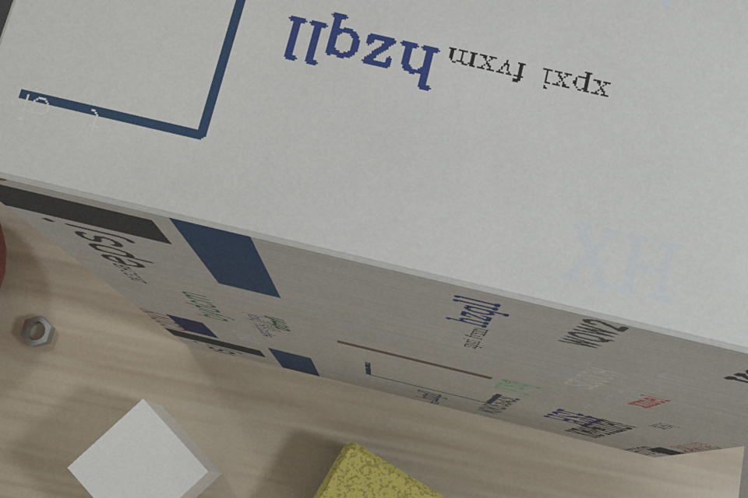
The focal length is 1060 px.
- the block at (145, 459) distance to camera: 33.2 cm.
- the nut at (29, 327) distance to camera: 37.0 cm.
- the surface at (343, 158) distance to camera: 16.9 cm.
